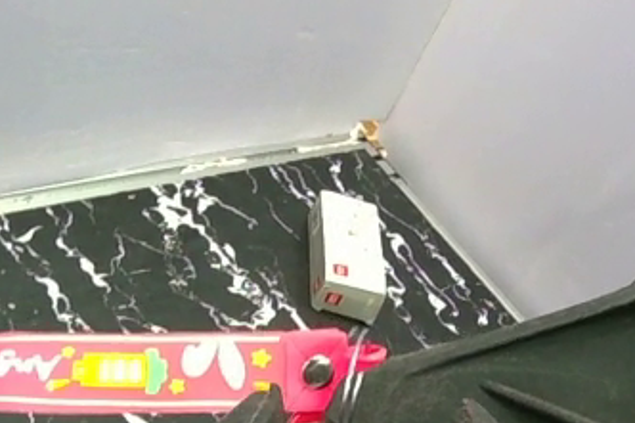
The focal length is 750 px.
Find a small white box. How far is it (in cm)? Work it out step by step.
Location: (345, 230)
Edges: (311, 258), (382, 256)
Apparent span = sqrt((382 - 311)^2 + (258 - 256)^2) = 71 px
Physical span ≈ 6.0 cm
Depth = focal length * physical span / apparent span = 750 * 6.0 / 71 = 63.4 cm
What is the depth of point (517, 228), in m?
0.76
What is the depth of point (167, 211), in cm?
61.4
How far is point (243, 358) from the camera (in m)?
0.17
